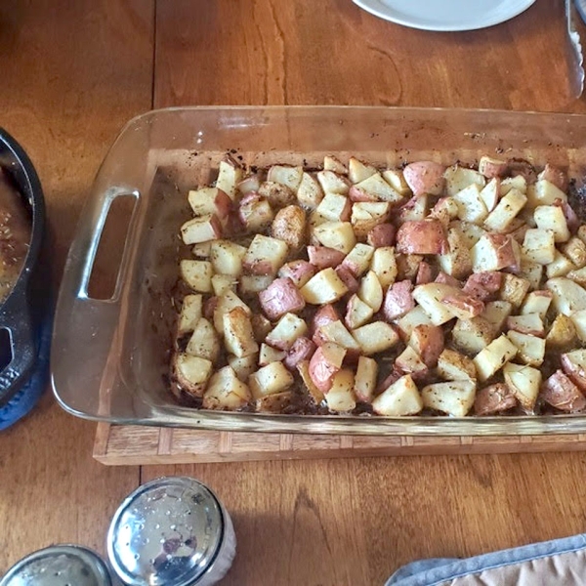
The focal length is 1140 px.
Operator: Give me the range from the camera to the diced roasted potato at (449, 397). I need it in m. Format: JSON
Robot: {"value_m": 0.764}
Operator: Say how far the point at (352, 408) is from the diced roasted potato at (449, 397). I need it in m. Format: JSON
Robot: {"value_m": 0.066}
Operator: How far off is the point at (352, 408) from whoever took this picture in m? Format: JSON
Robot: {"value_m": 0.767}
Operator: Please tell me the depth of the point at (118, 253) as seen from the camera. I need it in m. Format: JSON
Robot: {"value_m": 0.822}
Operator: What distance separates the point at (433, 85) from the camera in m? Format: JSON
Robot: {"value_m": 0.961}
